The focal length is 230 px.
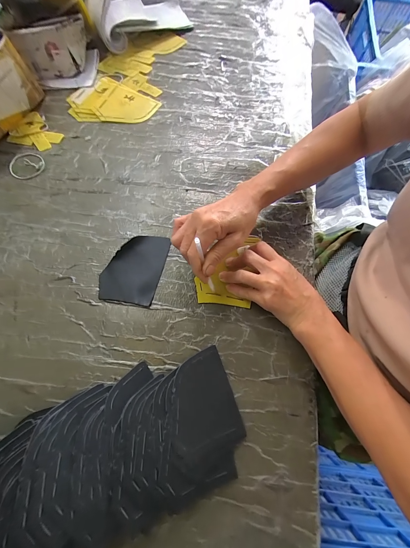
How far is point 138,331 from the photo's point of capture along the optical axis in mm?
328

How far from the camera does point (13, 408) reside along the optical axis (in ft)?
0.998

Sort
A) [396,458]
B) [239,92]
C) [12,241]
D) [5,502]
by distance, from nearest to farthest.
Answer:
1. [396,458]
2. [5,502]
3. [12,241]
4. [239,92]

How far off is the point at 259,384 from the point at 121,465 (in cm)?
18.3

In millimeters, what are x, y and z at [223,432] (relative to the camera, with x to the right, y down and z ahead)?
(23, 192, 284)

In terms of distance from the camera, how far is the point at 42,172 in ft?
1.308

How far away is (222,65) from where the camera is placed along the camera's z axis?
463 millimetres

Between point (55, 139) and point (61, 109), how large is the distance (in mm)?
70

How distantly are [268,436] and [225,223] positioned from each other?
0.869 ft

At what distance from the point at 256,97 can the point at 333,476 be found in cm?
96.2

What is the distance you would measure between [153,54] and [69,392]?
2.030 feet

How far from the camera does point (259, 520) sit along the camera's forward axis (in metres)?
0.264

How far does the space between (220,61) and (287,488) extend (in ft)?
2.318

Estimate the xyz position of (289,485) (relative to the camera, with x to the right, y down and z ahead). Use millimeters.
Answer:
(99, 248, 273)

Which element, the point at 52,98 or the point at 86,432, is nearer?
the point at 86,432

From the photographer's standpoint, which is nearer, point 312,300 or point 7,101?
point 312,300

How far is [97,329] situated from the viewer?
0.331 m

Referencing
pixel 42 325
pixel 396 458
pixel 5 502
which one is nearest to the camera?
pixel 396 458

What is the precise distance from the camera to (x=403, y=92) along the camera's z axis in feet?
0.781

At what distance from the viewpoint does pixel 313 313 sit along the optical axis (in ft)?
0.906

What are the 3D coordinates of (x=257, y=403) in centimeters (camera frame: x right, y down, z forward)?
(6.9, 16.6, 30.0)

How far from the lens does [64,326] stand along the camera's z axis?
0.332m

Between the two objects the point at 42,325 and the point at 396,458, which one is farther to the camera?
the point at 42,325
